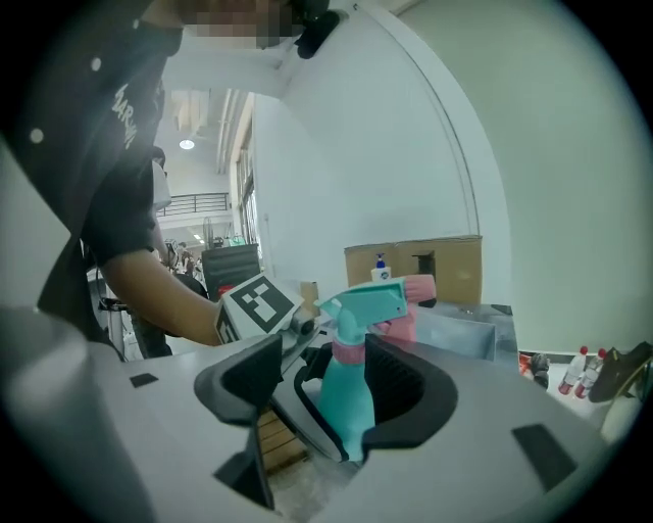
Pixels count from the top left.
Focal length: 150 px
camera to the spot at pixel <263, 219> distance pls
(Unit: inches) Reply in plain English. The z-distance from the camera to the spot at pixel <263, 219> is 80.5 inches.
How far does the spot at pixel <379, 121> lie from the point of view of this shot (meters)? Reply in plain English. In this image, the depth of the spot at pixel <379, 121> is roughly 0.539 meters.
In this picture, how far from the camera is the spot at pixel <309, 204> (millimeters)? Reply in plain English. The spot at pixel <309, 204> is at a depth of 1086 millimeters.
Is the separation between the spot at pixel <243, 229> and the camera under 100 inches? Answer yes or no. no
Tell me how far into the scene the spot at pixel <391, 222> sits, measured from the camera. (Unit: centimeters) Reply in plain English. In camera coordinates, the spot at pixel <391, 222> has a depth of 60.9 centimeters.
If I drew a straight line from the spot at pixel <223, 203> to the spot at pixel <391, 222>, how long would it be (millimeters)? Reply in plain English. The segment joining the spot at pixel <223, 203> and the spot at pixel <391, 222> has a length of 6220 millimeters.
